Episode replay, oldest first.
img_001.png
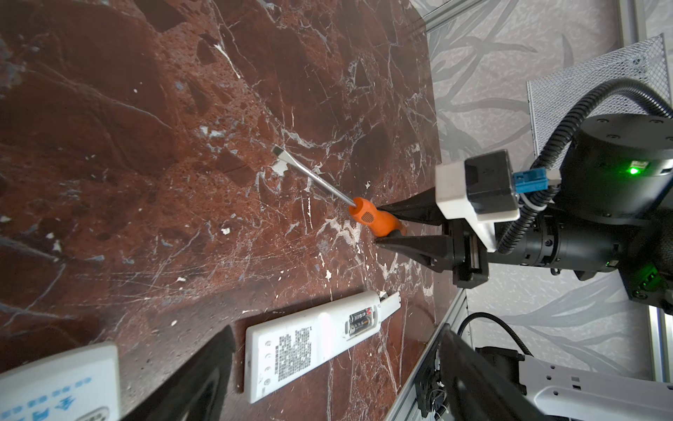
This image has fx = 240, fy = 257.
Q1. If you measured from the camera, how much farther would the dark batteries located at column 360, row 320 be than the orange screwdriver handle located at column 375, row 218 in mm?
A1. 41 mm

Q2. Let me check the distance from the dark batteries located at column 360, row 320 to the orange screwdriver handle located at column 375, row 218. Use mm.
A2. 121 mm

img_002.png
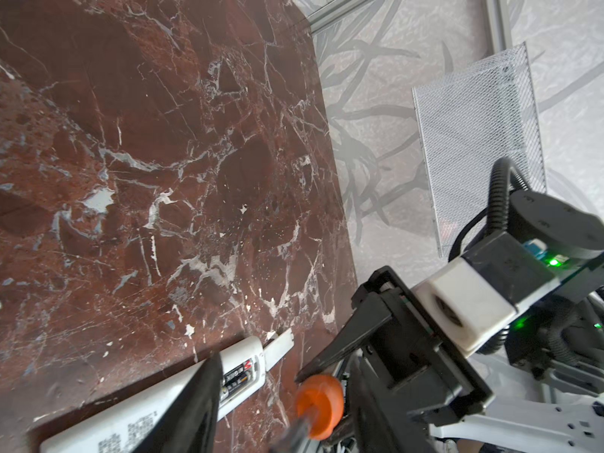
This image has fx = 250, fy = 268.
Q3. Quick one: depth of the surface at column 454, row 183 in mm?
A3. 624 mm

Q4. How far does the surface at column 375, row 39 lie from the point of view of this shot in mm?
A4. 650 mm

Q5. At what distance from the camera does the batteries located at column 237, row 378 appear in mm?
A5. 242 mm

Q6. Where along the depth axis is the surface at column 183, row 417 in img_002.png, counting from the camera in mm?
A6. 60 mm

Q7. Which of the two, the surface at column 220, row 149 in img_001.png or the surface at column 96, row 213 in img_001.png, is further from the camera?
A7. The surface at column 220, row 149 in img_001.png

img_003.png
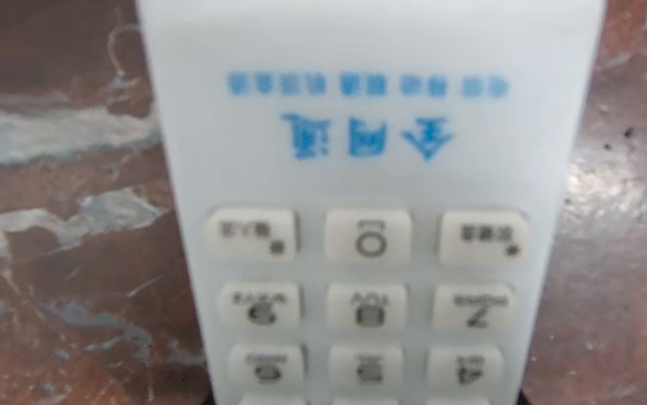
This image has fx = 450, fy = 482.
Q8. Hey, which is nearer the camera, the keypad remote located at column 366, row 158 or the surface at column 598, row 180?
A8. The keypad remote located at column 366, row 158

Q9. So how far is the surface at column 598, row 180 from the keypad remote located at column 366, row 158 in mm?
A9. 50 mm

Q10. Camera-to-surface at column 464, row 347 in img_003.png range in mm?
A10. 62 mm

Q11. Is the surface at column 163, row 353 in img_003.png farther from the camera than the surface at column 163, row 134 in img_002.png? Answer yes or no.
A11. No

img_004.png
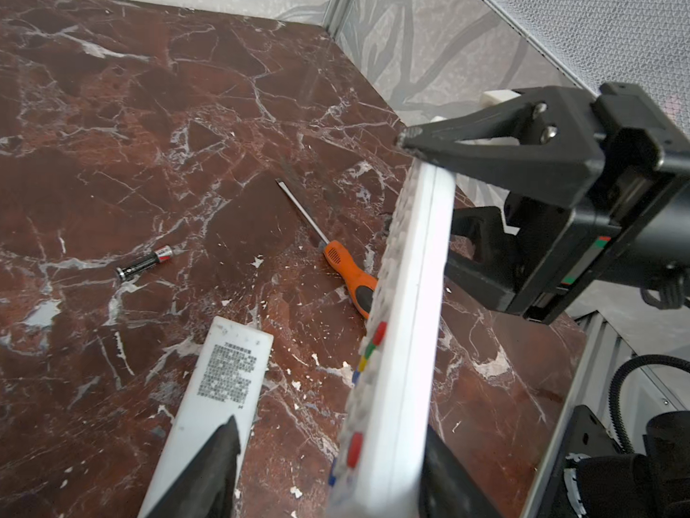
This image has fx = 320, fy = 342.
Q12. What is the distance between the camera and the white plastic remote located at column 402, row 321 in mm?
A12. 98 mm

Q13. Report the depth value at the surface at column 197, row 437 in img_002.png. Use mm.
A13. 61 mm

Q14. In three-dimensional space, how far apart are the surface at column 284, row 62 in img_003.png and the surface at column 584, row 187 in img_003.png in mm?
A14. 60 mm

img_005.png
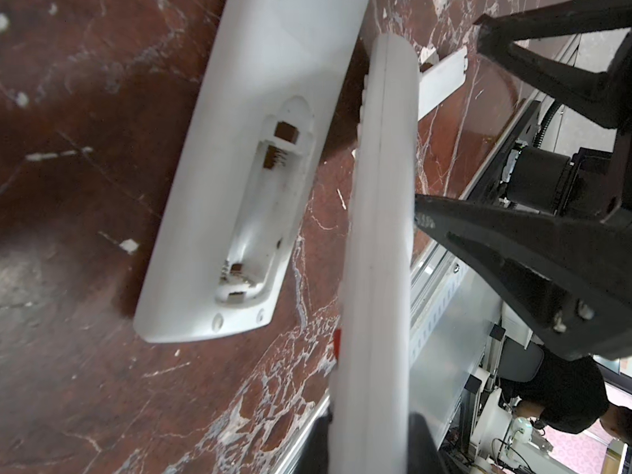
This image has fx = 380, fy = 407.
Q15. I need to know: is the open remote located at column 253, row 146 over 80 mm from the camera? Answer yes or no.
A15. Yes

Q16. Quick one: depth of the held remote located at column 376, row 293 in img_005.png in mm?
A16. 90 mm

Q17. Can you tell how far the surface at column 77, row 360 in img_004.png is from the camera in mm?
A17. 197 mm

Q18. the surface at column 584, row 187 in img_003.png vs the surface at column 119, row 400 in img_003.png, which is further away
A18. The surface at column 119, row 400 in img_003.png

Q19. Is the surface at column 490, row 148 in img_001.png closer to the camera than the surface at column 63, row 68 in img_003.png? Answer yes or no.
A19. No

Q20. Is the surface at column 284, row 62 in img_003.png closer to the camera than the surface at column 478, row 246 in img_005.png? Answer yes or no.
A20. Yes

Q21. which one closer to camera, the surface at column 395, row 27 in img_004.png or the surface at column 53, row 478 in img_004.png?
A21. The surface at column 53, row 478 in img_004.png

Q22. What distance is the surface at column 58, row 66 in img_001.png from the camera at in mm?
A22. 124 mm

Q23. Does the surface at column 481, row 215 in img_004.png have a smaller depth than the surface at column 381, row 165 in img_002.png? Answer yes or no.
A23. Yes

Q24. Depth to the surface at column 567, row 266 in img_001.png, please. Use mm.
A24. 213 mm

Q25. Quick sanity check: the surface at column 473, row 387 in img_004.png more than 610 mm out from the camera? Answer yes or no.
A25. No

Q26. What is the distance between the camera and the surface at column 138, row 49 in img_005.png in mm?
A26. 108 mm

